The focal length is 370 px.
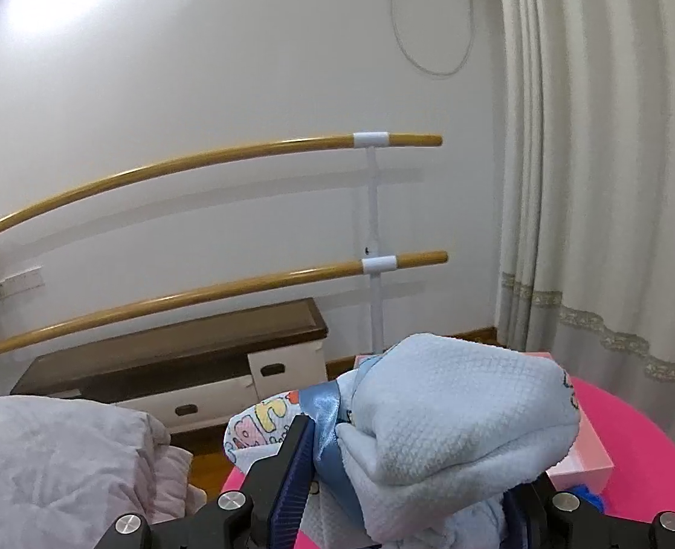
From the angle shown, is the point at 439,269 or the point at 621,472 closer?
the point at 621,472

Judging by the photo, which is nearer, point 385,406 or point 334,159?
point 385,406

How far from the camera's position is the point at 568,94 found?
1.256m

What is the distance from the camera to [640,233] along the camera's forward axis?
3.273 feet

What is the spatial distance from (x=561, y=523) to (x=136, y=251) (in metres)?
1.777

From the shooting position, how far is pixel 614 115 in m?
1.032

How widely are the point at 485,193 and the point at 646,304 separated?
1.021 metres

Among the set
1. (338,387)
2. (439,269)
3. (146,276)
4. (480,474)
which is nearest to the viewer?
(480,474)

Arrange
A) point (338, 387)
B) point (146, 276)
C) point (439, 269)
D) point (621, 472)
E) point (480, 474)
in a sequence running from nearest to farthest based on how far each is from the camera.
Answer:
point (480, 474), point (338, 387), point (621, 472), point (146, 276), point (439, 269)

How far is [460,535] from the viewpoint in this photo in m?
0.074

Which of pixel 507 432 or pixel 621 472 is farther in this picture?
pixel 621 472

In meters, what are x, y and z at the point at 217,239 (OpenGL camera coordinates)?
(-0.526, 0.161, -1.628)

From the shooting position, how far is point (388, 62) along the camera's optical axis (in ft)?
5.213

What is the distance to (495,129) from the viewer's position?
69.92 inches

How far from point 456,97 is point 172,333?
1.681 m

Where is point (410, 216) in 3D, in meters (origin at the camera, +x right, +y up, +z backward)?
(0.340, 0.281, -1.804)

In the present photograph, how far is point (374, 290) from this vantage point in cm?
149.3

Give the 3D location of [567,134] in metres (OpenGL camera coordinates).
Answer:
(0.901, 0.615, -1.305)

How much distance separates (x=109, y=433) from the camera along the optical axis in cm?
55.6

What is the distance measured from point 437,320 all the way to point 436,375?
195.7cm

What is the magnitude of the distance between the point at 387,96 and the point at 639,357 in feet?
4.965

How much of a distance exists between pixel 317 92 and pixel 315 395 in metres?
1.668

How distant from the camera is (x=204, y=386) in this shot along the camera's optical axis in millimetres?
1372
